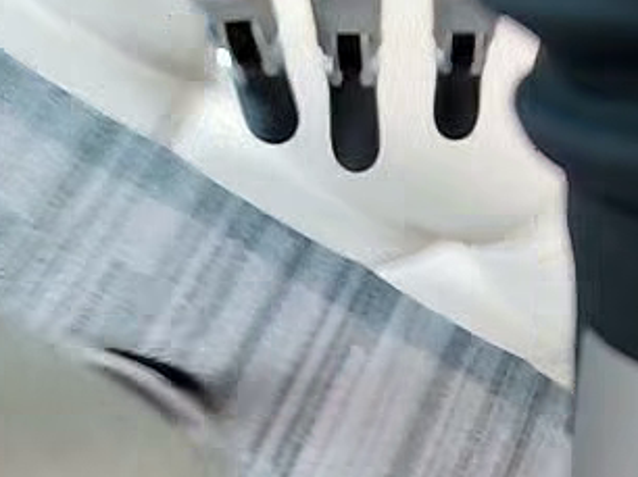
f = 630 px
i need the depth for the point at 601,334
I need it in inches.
Roughly 2.6 in from the viewpoint.

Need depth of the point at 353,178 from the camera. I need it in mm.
About 380 mm from the camera.

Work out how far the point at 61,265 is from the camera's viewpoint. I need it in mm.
The depth is 566 mm.

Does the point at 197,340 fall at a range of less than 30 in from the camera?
Yep.

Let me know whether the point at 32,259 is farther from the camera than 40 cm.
Yep.

